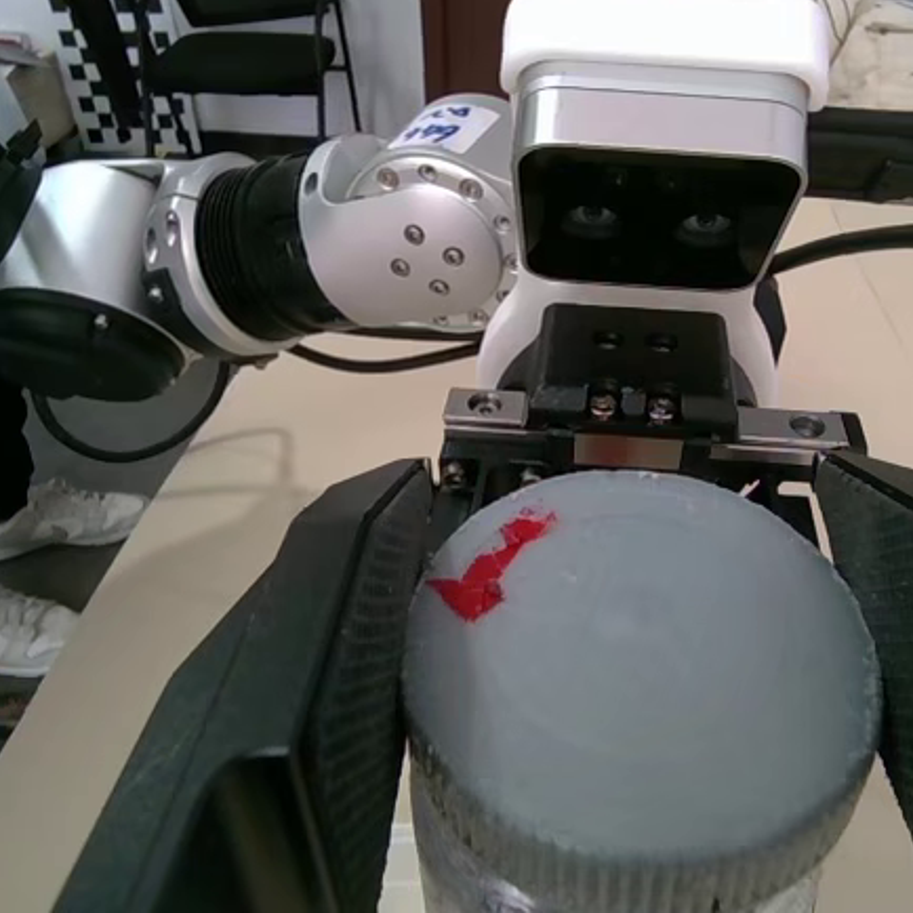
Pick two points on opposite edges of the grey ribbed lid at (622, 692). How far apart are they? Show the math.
Physical span ≈ 4.4 cm
Opposite edges: (404, 692), (880, 692)
Span in the image = 880 - 404 = 476 px
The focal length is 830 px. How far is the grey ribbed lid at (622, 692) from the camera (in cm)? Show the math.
Distance = focal length * physical span / span in the image = 830 * 4.4 / 476 = 7.7 cm
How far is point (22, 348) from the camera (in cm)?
26.4
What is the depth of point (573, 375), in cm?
14.5
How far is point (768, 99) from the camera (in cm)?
11.3
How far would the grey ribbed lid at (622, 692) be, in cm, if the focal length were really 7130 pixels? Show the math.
Distance = focal length * physical span / span in the image = 7130 * 4.4 / 476 = 65.9 cm
